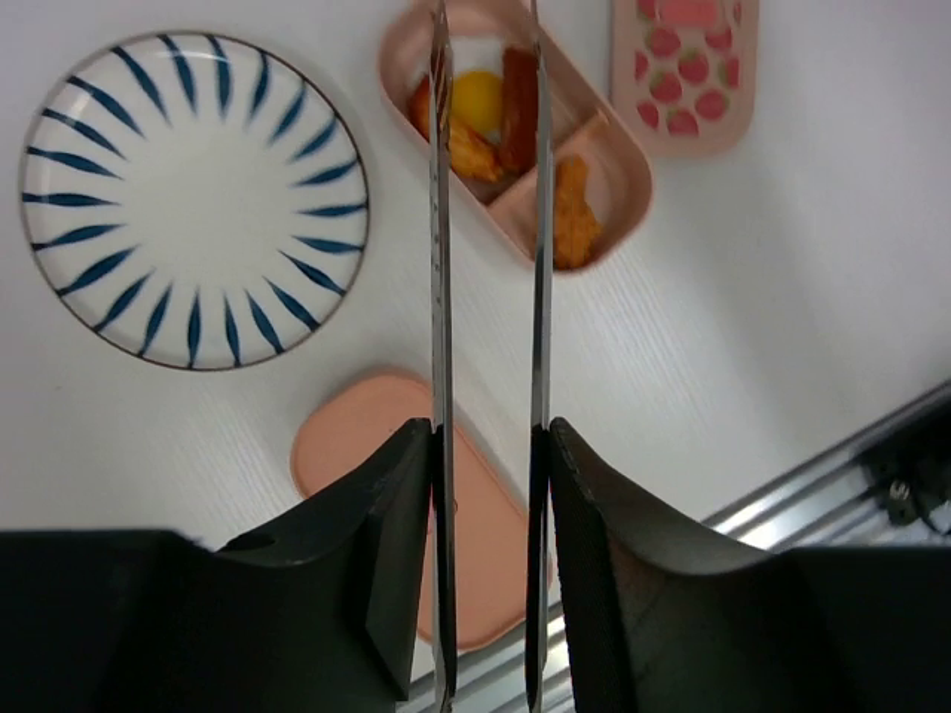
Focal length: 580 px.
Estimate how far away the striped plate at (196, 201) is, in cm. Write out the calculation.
True size ≈ 20.2 cm
Edges: (23, 201), (367, 201)
Apparent size = 367 - 23 = 344 px
Distance from the camera = focal length · true size / apparent size = 580 · 20.2 / 344 = 34.1 cm
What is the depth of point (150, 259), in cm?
36.1
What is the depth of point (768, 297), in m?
0.428
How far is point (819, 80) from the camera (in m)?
0.411
